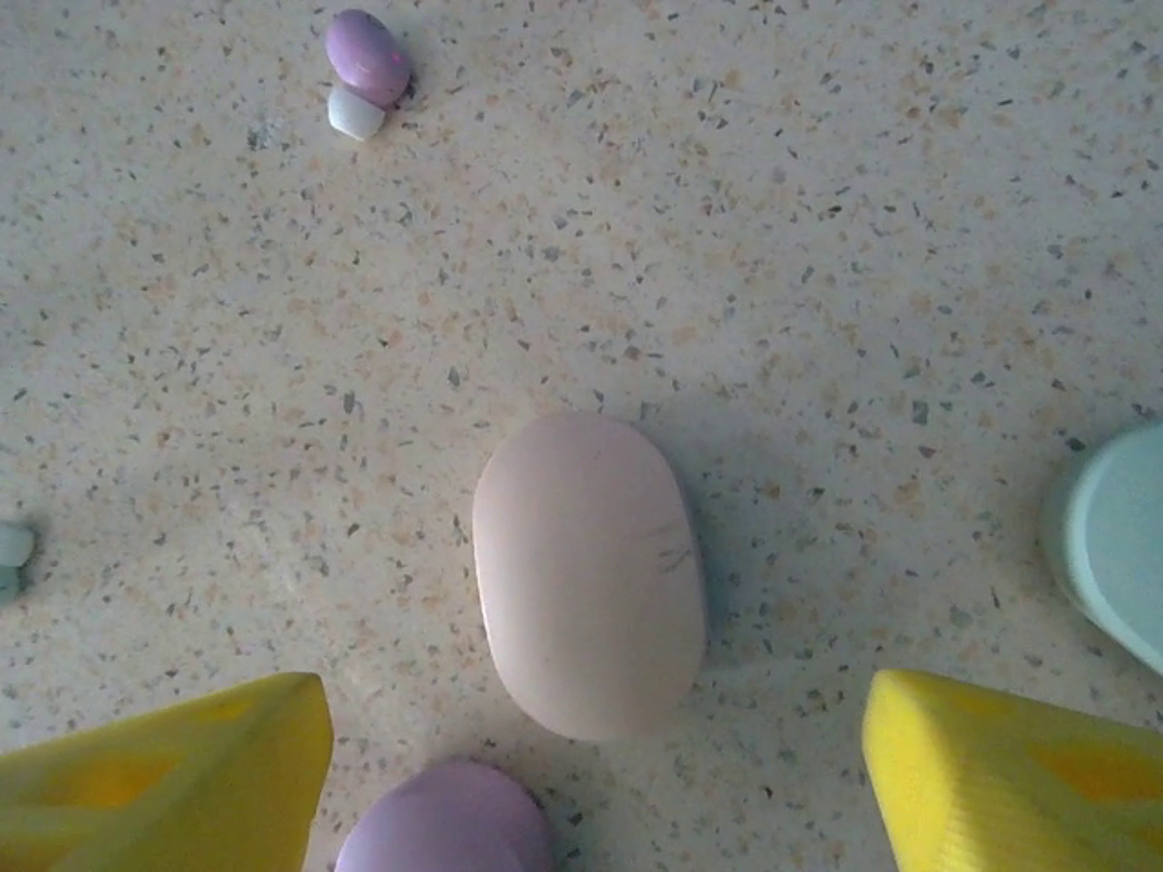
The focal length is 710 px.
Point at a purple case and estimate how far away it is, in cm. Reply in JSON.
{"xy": [446, 822], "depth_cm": 13.1}
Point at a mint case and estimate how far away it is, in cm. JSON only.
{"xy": [1113, 545], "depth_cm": 11.0}
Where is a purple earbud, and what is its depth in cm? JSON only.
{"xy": [367, 59], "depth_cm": 15.6}
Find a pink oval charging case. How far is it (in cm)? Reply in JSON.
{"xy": [587, 573], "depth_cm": 13.4}
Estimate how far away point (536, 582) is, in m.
0.14
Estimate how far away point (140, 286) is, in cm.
18.1
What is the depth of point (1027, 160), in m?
0.14
